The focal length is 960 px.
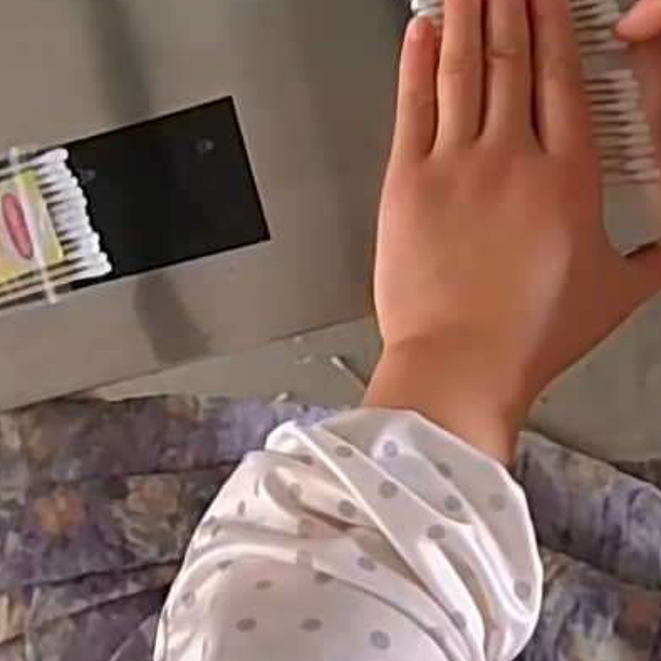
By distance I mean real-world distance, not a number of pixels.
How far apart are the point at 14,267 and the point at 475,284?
0.184 metres

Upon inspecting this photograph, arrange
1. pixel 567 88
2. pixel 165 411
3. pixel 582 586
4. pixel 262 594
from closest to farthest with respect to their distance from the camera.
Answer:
pixel 262 594 < pixel 567 88 < pixel 582 586 < pixel 165 411

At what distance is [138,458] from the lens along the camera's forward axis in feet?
1.392

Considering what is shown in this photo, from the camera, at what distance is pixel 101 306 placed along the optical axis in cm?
38.4

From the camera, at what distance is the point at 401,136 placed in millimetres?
363

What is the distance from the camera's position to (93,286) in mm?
385

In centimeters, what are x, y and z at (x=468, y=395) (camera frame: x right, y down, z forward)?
(4.5, 2.0, 32.1)

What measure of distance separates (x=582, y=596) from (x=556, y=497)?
2.32 inches

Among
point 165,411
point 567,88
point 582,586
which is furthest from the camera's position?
point 165,411

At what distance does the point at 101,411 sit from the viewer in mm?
423

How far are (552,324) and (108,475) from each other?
7.76 inches

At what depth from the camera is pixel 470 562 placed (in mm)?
260

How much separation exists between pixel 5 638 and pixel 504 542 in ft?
0.688

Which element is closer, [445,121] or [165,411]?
[445,121]

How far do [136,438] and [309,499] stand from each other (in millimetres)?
175

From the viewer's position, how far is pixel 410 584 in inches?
10.02

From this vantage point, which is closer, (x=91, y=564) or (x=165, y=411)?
(x=91, y=564)

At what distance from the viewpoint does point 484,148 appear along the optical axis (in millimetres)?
349

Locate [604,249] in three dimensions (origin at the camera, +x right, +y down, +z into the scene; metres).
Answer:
(0.101, -0.031, 0.363)

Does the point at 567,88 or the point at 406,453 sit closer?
the point at 406,453

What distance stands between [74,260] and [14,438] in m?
0.085

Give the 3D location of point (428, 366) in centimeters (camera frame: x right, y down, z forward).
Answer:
(3.3, 1.1, 33.0)

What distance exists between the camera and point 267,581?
0.852 feet
